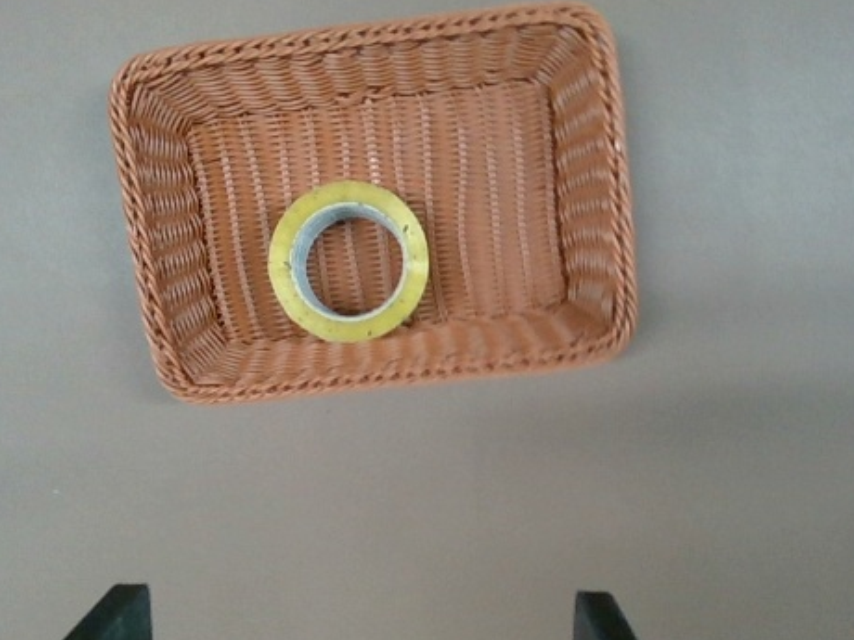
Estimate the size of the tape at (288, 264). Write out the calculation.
Real size ≈ 11.2 cm
Opposite edges: (349, 180), (349, 342)
Size in the image = 342 - 180 = 162 px
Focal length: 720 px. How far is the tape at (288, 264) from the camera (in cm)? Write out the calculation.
Distance = focal length · real size / size in the image = 720 · 11.2 / 162 = 49.8 cm
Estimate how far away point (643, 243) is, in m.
0.556
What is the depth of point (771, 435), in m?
0.579
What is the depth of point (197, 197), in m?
0.550
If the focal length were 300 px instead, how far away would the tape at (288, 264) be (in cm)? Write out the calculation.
Distance = focal length · real size / size in the image = 300 · 11.2 / 162 = 20.7 cm
